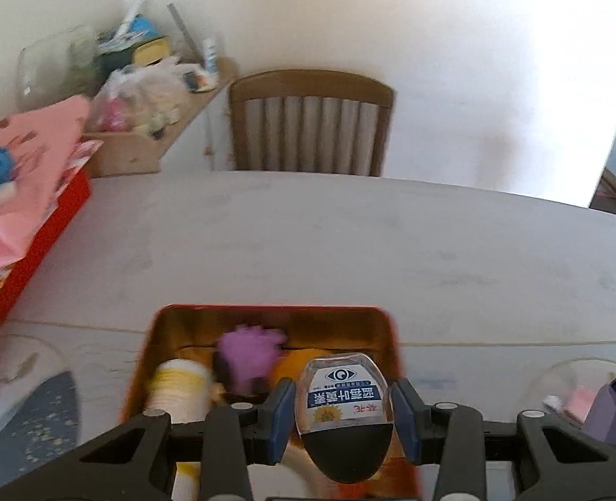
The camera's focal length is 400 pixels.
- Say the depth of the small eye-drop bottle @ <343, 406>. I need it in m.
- around 0.139 metres
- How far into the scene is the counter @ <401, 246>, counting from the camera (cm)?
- around 45.5 centimetres
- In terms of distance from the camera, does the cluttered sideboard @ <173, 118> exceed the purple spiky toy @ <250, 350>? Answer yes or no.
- yes
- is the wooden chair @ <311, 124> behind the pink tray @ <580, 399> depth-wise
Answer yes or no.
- yes
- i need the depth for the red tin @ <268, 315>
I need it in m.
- around 0.299 metres
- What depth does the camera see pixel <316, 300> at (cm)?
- around 38.7 centimetres
